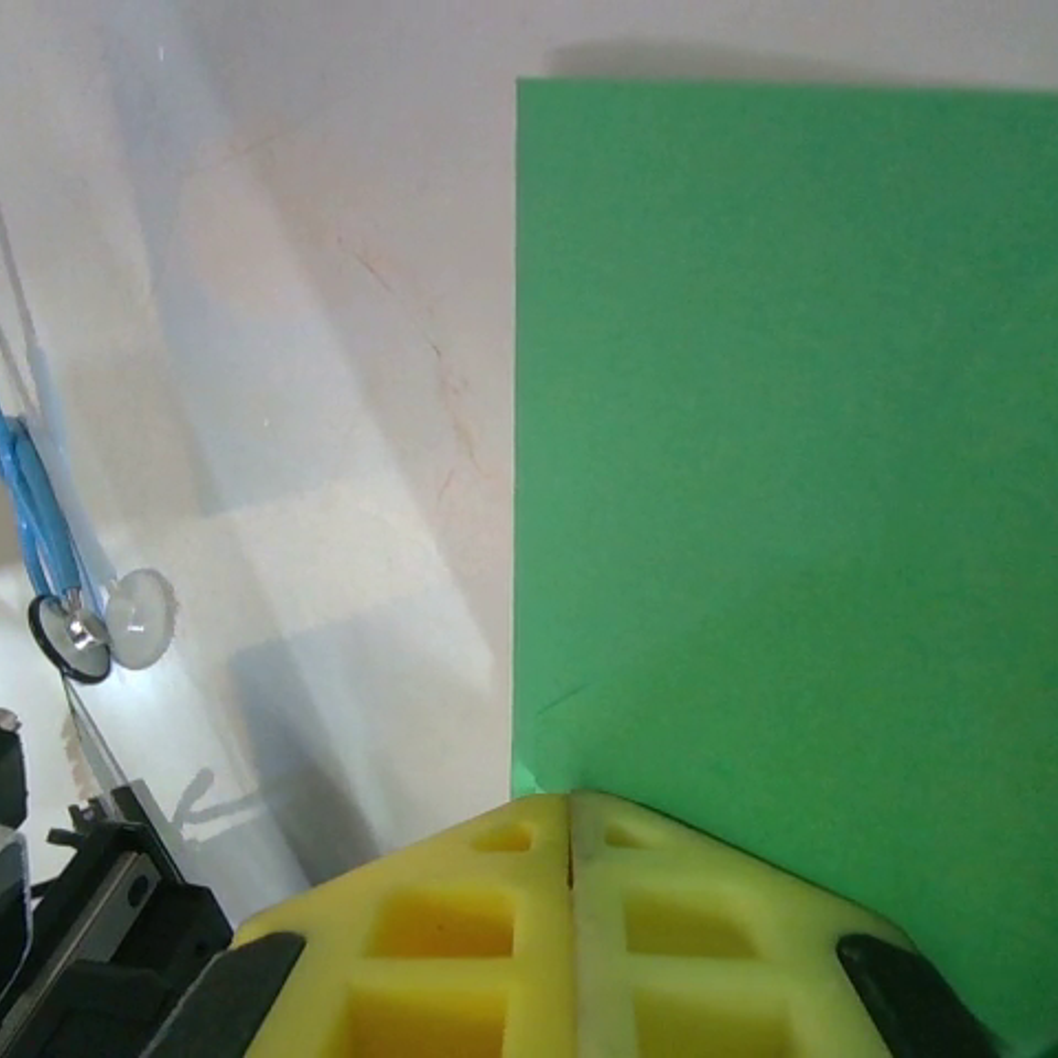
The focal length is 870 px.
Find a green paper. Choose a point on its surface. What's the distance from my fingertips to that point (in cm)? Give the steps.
Where the fingertips would meet: at (572, 838), depth ≈ 9.4 cm
Green paper: at (895, 373), depth ≈ 5.5 cm
Forward = object depth − fingertip depth = 5.5 − 9.4 = -3.9 cm
Right of the fingertips ≈ 2.0 cm
Down from the fingertips ≈ -4.4 cm
Straight-line distance = √(forward² + right² + down²) = √((-3.9)² + 2.0² + (-4.4)²) = 6.2 cm
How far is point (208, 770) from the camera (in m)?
0.29
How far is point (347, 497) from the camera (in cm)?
13.0
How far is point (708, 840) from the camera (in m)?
0.08
